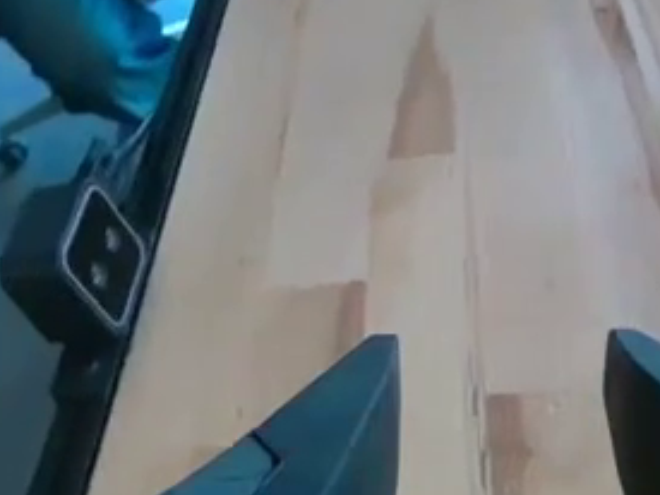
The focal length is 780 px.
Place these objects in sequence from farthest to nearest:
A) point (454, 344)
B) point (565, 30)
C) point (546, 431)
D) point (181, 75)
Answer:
point (181, 75) → point (565, 30) → point (454, 344) → point (546, 431)

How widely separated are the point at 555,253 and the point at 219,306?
5.40 inches

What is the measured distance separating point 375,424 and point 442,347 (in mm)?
209

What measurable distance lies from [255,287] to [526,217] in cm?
11.6

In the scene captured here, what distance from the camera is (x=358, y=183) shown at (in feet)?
1.157

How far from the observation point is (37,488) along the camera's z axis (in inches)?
11.35

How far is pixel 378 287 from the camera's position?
0.312 m

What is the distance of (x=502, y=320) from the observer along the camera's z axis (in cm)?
28.7

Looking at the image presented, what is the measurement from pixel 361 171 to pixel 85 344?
5.37 inches

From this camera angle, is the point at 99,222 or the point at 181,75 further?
the point at 181,75

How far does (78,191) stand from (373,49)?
0.602 ft

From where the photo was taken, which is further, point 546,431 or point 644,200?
point 644,200

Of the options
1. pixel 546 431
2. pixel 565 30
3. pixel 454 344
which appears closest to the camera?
pixel 546 431

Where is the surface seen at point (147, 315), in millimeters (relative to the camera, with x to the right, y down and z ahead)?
(-72, 27, 330)

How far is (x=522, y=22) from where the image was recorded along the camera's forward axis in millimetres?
405

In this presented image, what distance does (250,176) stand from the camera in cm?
37.3

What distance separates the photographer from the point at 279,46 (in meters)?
0.439

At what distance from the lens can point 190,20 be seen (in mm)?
476

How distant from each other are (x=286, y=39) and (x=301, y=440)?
1.287 feet

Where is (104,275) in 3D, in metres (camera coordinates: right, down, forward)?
(-0.083, 0.010, 0.306)

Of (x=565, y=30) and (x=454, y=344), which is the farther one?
(x=565, y=30)

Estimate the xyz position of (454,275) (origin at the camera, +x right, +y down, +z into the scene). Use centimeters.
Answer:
(5.1, 1.1, 30.6)

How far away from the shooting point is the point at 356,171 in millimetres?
358
